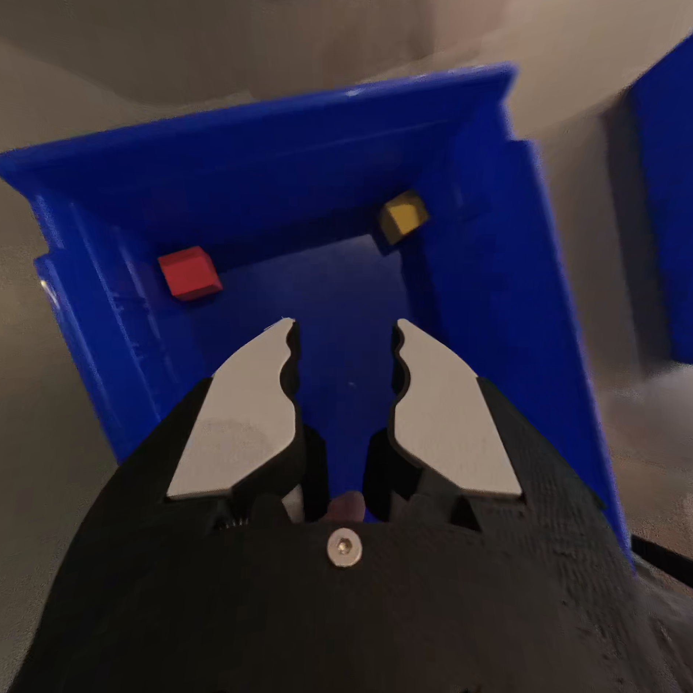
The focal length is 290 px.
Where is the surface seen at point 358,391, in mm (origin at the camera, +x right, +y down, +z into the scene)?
(9, 35, 233)

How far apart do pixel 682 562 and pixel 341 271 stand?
770mm

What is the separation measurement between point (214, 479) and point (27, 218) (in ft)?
0.779

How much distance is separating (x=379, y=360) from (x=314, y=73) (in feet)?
0.714

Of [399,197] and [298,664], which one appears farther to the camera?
[399,197]

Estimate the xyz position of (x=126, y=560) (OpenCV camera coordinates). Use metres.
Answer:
(-0.038, 0.037, 0.052)

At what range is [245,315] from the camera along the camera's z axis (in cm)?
21.4

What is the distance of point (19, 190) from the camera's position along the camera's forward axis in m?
0.106

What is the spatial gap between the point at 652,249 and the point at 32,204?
44.6cm

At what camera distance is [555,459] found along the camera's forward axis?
6.7 cm

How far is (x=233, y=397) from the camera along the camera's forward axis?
3.35 inches

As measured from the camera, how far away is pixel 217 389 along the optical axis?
0.088 meters

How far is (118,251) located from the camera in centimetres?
14.8

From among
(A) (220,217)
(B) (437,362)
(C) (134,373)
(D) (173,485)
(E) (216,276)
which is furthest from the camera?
(E) (216,276)

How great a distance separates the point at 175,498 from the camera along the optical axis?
0.061m

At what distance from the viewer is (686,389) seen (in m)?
0.299

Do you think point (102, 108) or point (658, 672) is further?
point (102, 108)

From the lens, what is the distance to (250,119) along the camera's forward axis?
115 millimetres

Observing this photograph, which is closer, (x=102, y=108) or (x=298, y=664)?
(x=298, y=664)

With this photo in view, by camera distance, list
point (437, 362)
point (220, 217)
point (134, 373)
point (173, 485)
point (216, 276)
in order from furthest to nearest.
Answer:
1. point (216, 276)
2. point (220, 217)
3. point (134, 373)
4. point (437, 362)
5. point (173, 485)

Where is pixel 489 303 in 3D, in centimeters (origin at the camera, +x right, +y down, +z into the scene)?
(9.4, -2.8, 19.2)

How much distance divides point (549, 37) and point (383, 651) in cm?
40.4

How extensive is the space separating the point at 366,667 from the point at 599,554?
44mm
